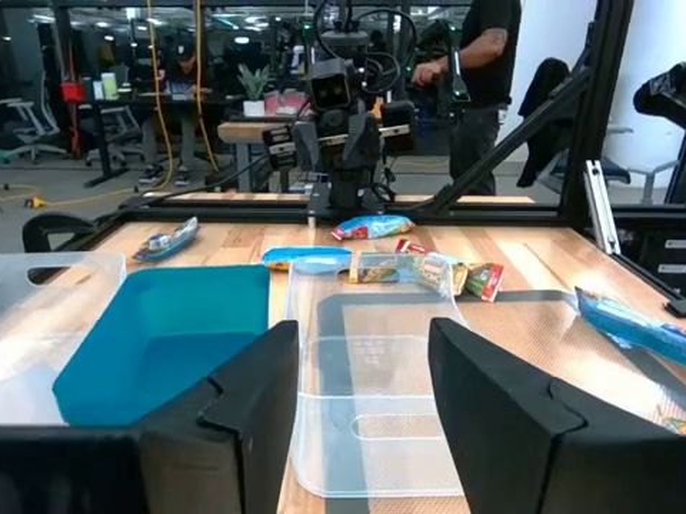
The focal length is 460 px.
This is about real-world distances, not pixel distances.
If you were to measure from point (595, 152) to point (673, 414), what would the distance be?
1.538ft

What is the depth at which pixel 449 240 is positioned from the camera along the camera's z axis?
689 mm

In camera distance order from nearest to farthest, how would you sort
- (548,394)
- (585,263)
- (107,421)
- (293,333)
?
(548,394) < (293,333) < (107,421) < (585,263)

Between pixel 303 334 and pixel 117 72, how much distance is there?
4169 millimetres

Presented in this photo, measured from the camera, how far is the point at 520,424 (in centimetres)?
6.6

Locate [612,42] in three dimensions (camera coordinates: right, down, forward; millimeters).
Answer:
(369, -295, 647)

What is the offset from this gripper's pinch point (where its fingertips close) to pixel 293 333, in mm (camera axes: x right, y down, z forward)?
(-16, -4, -13)

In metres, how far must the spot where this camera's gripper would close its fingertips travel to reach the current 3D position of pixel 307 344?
0.336

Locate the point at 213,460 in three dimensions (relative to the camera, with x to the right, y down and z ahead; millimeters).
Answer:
(-14, 22, 49)

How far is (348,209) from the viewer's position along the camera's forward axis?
762 mm

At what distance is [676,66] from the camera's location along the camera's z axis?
87.3cm

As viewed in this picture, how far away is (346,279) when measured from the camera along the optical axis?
0.565 m

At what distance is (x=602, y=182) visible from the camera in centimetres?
70.1

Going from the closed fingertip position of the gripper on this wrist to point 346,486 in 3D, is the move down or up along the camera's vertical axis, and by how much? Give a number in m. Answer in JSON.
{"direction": "down", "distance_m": 0.125}

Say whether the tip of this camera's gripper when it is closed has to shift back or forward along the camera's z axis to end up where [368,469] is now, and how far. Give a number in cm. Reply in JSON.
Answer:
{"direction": "forward", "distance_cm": 19.4}

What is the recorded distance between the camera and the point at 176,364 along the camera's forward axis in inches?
15.53

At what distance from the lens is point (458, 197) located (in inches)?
29.56

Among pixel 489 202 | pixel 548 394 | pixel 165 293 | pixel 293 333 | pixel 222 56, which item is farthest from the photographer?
pixel 222 56

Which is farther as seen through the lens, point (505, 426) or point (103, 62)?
point (103, 62)

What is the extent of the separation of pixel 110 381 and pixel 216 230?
41.0 centimetres

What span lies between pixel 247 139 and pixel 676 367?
1.792m

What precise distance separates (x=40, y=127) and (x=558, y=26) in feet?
14.770

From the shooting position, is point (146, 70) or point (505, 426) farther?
point (146, 70)

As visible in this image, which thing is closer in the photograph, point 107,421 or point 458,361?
point 458,361

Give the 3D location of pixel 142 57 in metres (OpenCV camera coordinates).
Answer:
(-1.673, -1.658, 3.779)

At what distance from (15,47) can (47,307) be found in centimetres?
472.0

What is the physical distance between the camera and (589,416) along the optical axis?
0.207ft
